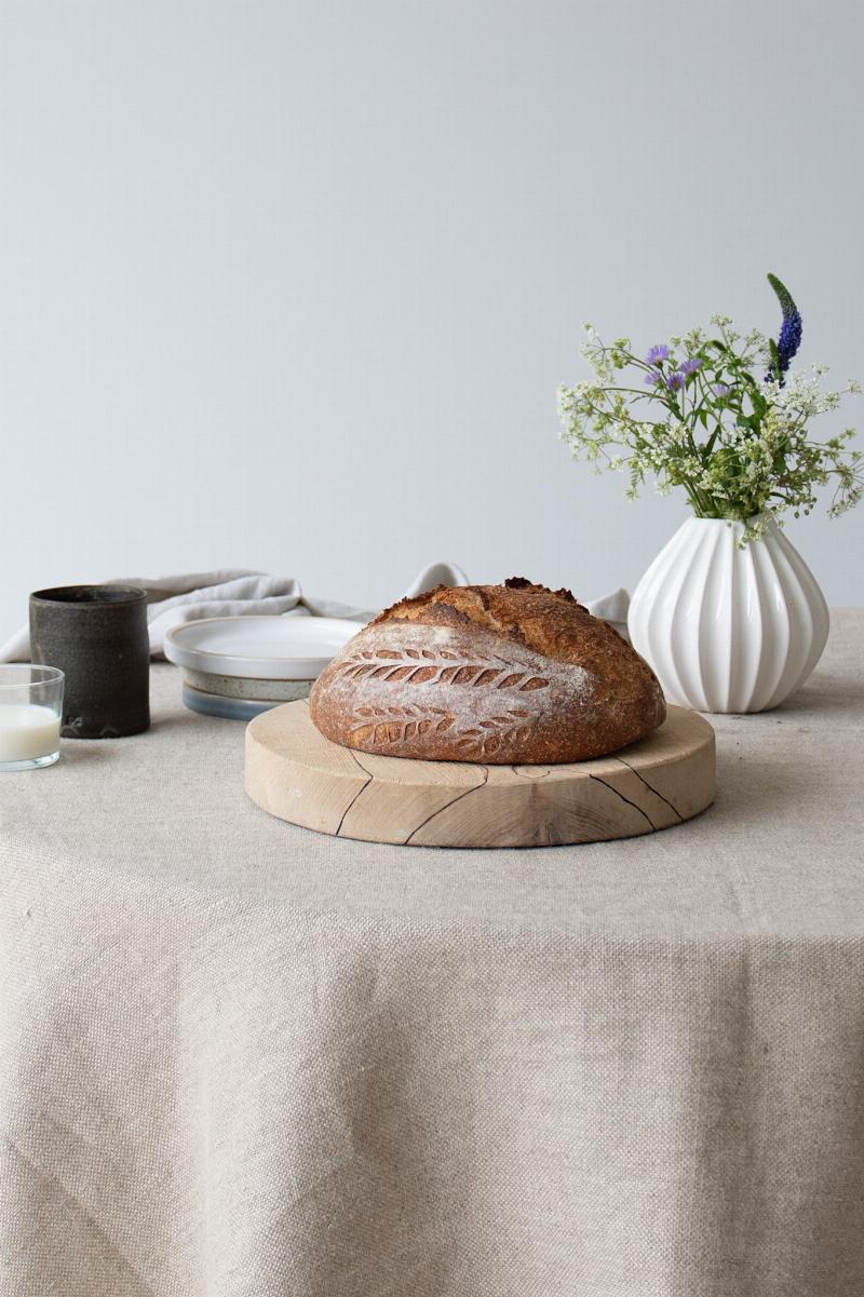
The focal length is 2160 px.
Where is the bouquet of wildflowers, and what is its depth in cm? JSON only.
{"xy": [715, 420], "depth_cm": 160.4}
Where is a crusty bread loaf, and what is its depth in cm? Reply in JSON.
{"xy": [487, 681], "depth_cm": 134.6}
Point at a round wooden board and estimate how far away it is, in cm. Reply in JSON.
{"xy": [478, 791], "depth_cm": 129.9}
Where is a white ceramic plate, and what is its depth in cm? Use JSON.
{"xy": [258, 646], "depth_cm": 173.9}
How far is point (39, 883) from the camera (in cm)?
128.9
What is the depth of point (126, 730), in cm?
156.1
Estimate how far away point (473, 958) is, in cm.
119.0
